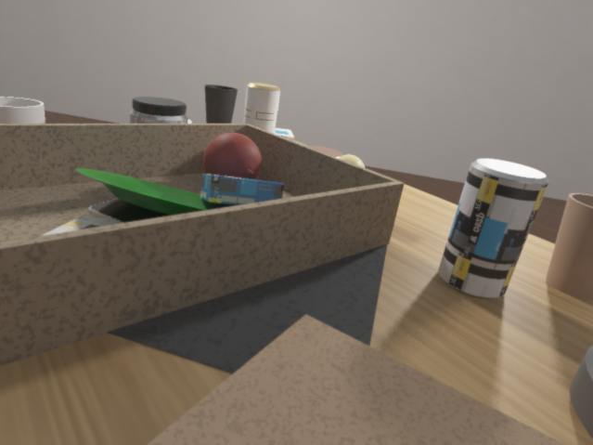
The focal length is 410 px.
[request] How far into the scene is the cup near x=219, y=103, counting from the camera? Report lengths in mm. No need to be exact. Answer in a sentence.
[reply] It's 846 mm away.
[request] Depth reading at the spot at x=574, y=360? Report lengths in mm. No need to be exact. Answer in a sentence.
[reply] It's roughly 326 mm from the lens.
[request] Give the depth of the box near x=238, y=189 relative to the camera. Report lengths in mm. No need to be exact. Tell me briefly.
[reply] Depth: 454 mm.
[request] Camera-to-plate near x=151, y=190 range? Report lengths in mm. No need to be exact. Tell me briefly.
[reply] About 480 mm.
[request] How far away from the viewer does the spot at x=247, y=174 sit? Report lengths in mm. No need to be exact. Tell me briefly.
[reply] About 536 mm from the camera.
[request] If I'm looking through this camera, how far away is the can near x=491, y=227? Report lengths in mm. No need to be exact. Answer in a sentence.
[reply] The camera is 367 mm from the can near x=491, y=227.
